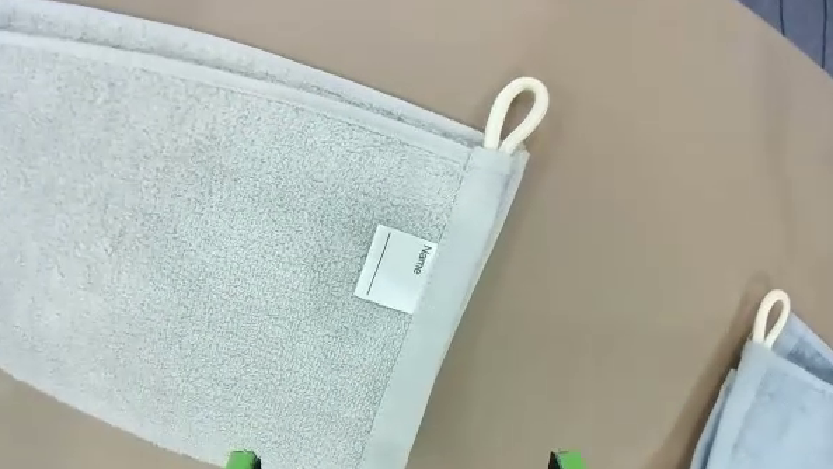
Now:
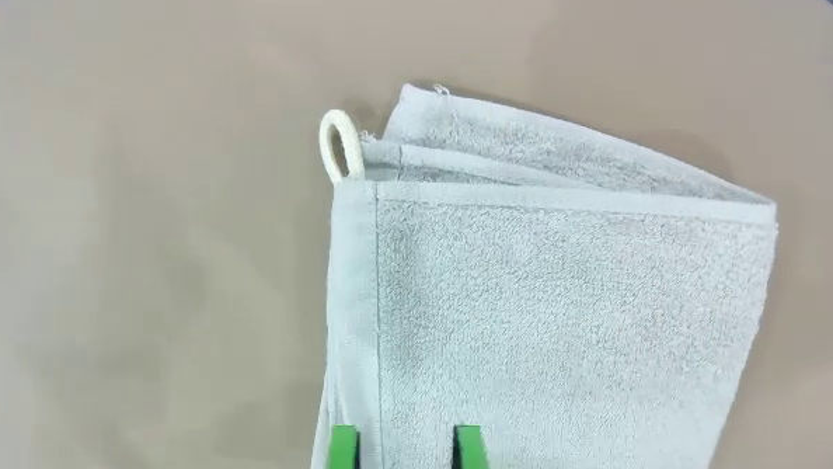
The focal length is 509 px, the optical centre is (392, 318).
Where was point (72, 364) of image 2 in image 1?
out of view
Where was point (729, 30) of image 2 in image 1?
out of view
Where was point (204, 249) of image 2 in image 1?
out of view
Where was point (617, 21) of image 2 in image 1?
out of view
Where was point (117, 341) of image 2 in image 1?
out of view
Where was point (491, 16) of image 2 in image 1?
out of view
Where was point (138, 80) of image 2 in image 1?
out of view
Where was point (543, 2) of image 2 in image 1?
out of view
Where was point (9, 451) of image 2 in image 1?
out of view
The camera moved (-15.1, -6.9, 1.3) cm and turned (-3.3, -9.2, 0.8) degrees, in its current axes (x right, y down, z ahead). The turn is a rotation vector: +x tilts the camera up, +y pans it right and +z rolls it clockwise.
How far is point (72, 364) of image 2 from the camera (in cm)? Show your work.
In image 1: out of view, so can't triangulate
Estimated depth ≈ 24.5 cm
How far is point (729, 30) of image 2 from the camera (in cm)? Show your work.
In image 1: out of view, so can't triangulate
Estimated depth ≈ 14.7 cm
